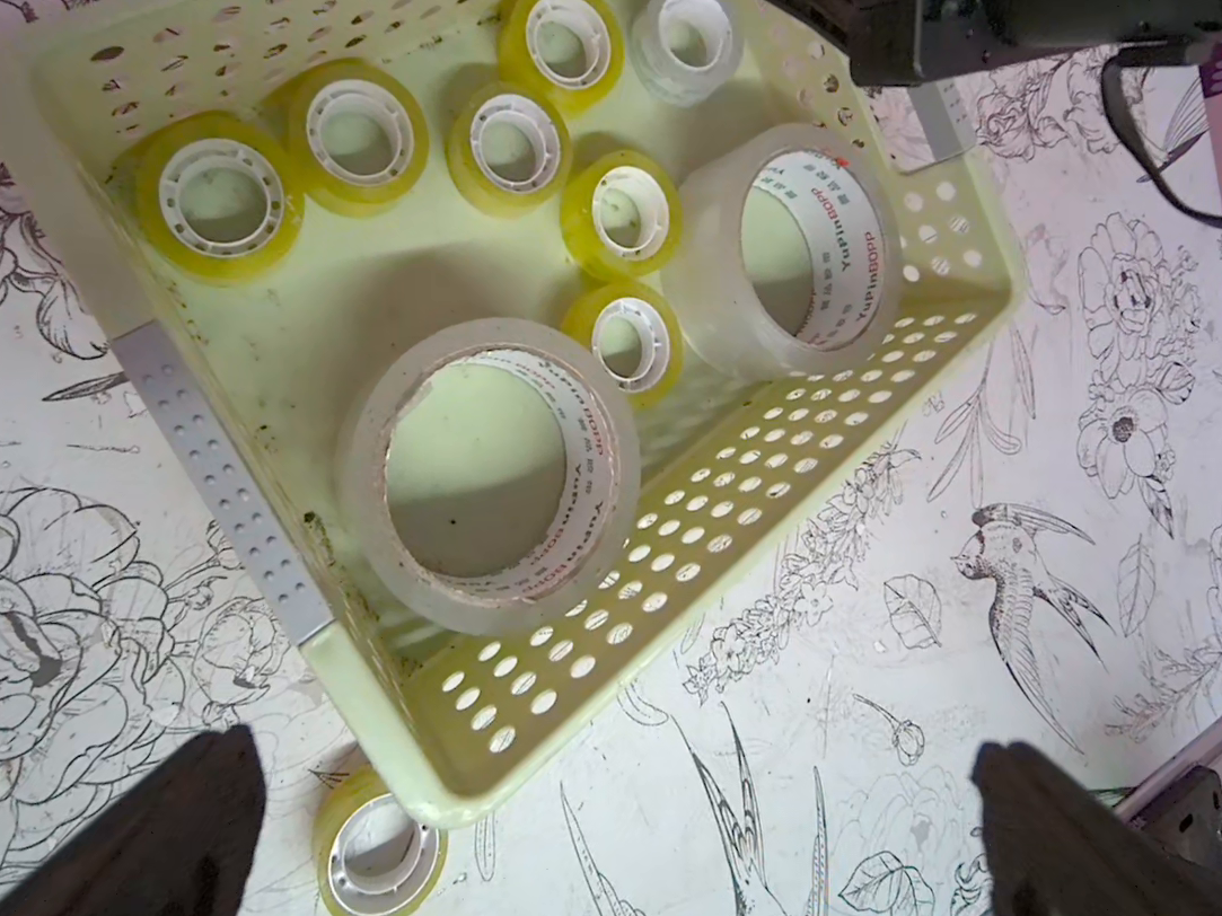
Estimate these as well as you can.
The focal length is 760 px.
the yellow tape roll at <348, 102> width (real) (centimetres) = 4.6
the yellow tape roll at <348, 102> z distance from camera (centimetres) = 26.8
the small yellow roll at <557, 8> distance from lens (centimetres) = 29.9
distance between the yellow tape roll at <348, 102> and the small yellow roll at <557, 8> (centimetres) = 9.0
